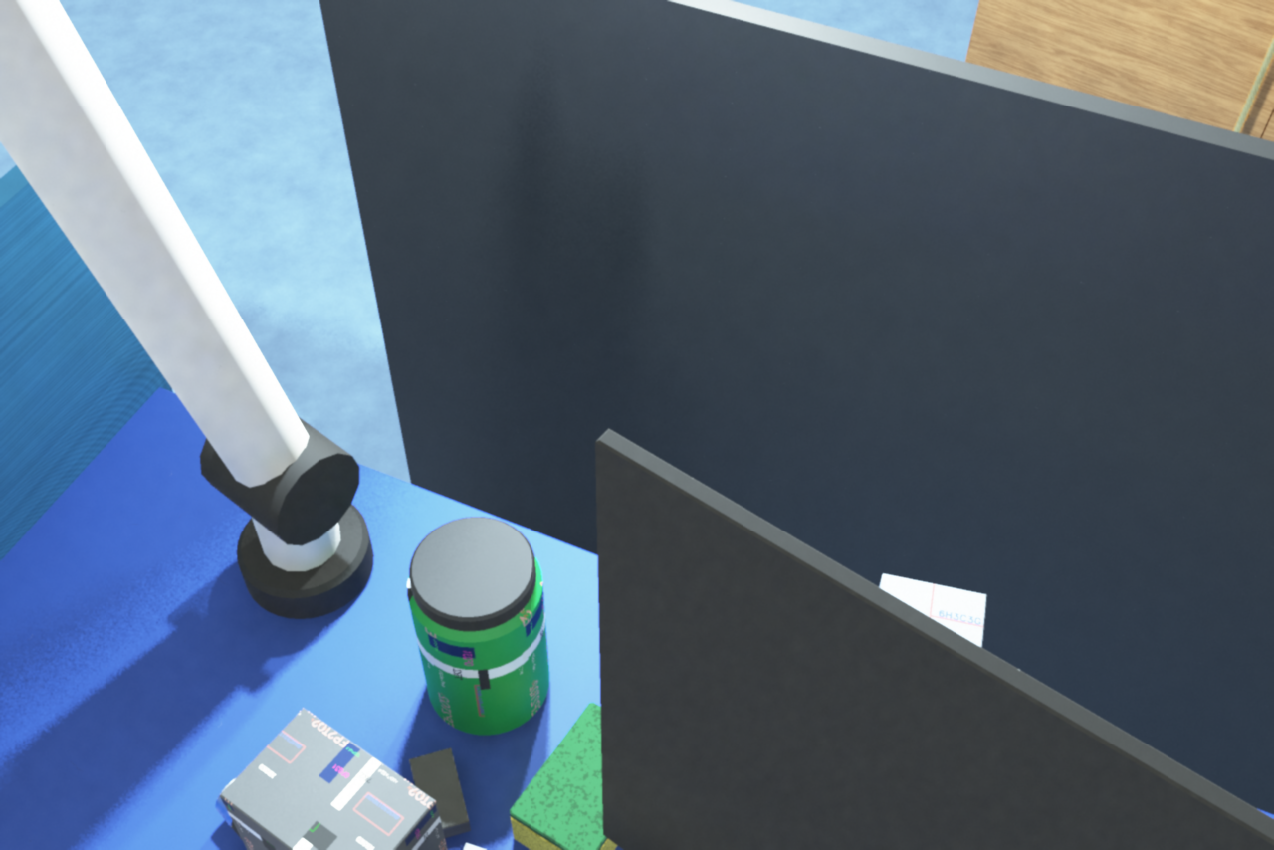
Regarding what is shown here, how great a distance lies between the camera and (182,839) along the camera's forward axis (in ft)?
2.846

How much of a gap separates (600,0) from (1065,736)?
77.5 cm

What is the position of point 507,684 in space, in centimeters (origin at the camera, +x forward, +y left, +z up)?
(86.7, 8.3, -16.5)

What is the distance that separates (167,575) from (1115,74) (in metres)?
1.566

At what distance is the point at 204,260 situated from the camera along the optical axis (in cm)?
73.6

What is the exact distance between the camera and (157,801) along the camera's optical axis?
2.899ft

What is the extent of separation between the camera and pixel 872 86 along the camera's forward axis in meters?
1.004

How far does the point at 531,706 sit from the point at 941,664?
0.507 m

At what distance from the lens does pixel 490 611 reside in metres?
0.810

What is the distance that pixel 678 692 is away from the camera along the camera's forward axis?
580 mm

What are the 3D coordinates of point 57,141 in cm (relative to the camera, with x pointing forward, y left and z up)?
(61.6, 26.3, 12.8)

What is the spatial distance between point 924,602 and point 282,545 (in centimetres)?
43.3

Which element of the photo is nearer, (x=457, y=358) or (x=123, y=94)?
(x=457, y=358)

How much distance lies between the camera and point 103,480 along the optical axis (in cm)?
105.2

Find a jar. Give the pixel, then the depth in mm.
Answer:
(480, 624), 811 mm

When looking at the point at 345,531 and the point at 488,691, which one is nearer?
the point at 488,691

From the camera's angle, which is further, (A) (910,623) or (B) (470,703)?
(B) (470,703)

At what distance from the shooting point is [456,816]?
0.863 metres
